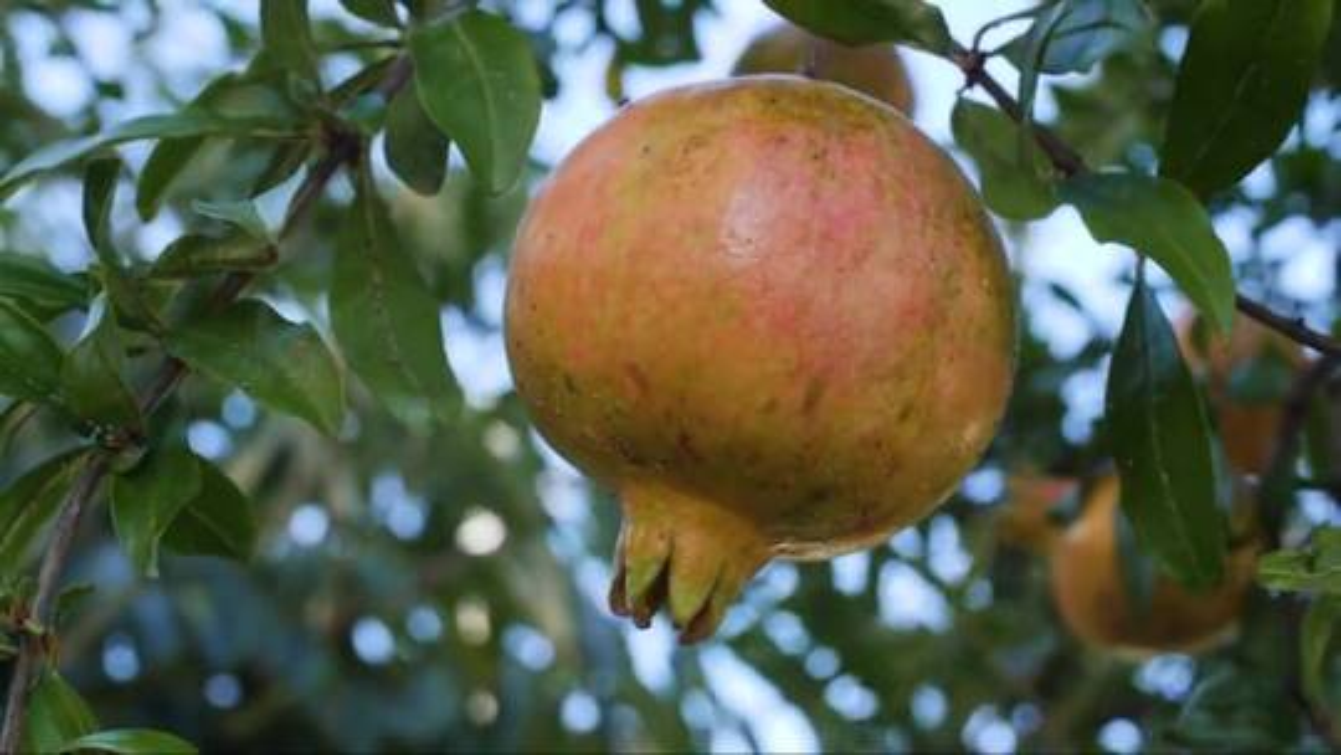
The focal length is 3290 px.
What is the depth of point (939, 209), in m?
0.55
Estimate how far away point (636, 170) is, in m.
0.54
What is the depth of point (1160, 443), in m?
0.61
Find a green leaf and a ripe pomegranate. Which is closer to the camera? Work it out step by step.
Green leaf: pixel (1163, 448), depth: about 61.0 cm
Ripe pomegranate: pixel (756, 331), depth: about 52.5 cm
Depths: 52.5 < 61.0
Closer to the camera: ripe pomegranate
